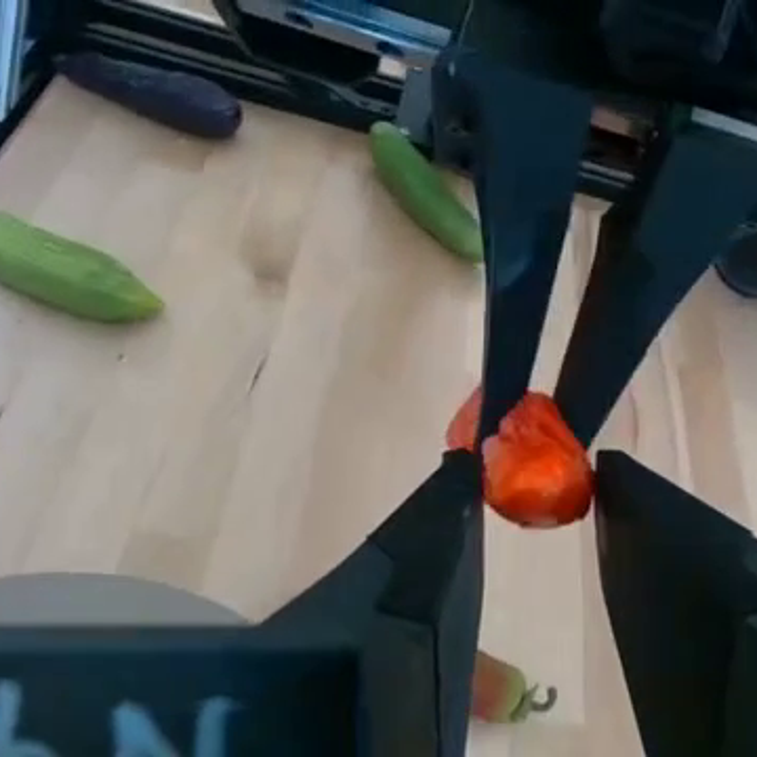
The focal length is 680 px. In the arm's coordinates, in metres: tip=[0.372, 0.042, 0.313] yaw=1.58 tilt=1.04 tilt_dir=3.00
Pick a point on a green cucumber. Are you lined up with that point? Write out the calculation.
Green cucumber: pixel (55, 270)
Spot straight below the gripper: (536, 490)
Error right in the picture ≈ -0.219 m
Error up in the picture ≈ 0.263 m
Picture right, in the arm's axes = (cos(yaw), sin(yaw)) = (cos(1.58), sin(1.58)) = (-0.009, 1.000)
Picture up, in the arm's axes = (-sin(yaw), cos(yaw)) = (-1.000, -0.009)
Move = error right × picture right + error up × picture up = -0.219 × (-0.009, 1.000) + 0.263 × (-1.000, -0.009) = (-0.261, -0.221) m
New position = tip + move = (0.372, 0.042) + (-0.261, -0.221) = (0.111, -0.179) m
Length of the move = √((-0.261)² + (-0.221)²) = 0.342 m
Lined up (within 0.02 m)? 0.342 ≥ 0.02, so no
